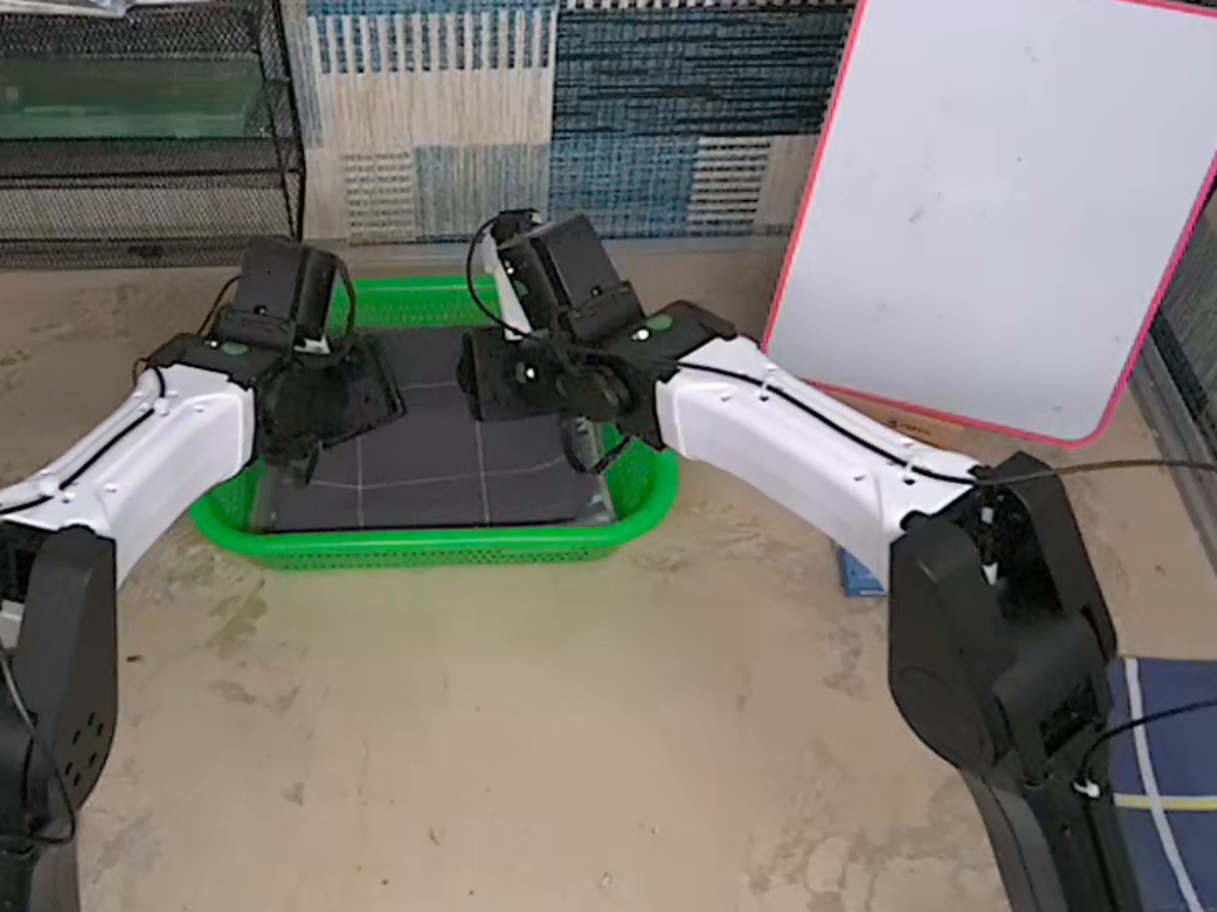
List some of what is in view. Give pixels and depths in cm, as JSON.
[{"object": "pink framed whiteboard", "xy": [1014, 166], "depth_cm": 94.0}, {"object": "black wire shelf", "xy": [159, 136], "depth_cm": 94.8}]
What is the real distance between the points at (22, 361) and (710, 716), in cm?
68.1
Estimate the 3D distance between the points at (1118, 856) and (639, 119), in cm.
73.8
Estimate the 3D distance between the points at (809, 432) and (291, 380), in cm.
30.1
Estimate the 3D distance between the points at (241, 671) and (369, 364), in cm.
26.3
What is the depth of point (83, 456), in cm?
60.9
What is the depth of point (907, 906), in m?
0.847
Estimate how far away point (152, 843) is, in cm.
87.3
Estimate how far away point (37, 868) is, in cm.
56.4
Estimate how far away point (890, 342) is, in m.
1.036
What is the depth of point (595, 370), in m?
0.744
